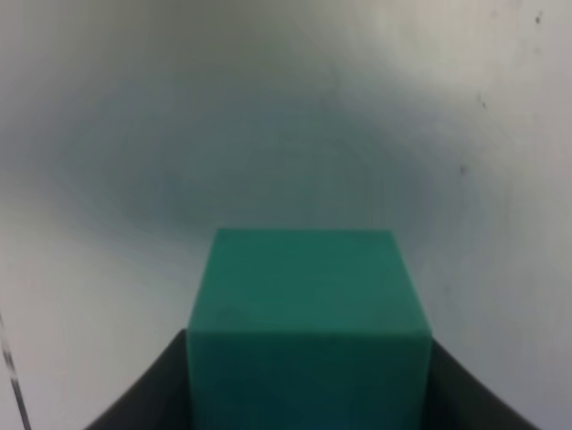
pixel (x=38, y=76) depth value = 6.9in
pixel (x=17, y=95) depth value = 7.0in
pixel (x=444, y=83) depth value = 6.5in
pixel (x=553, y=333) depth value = 8.0in
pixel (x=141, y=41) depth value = 6.6in
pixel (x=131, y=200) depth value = 7.6in
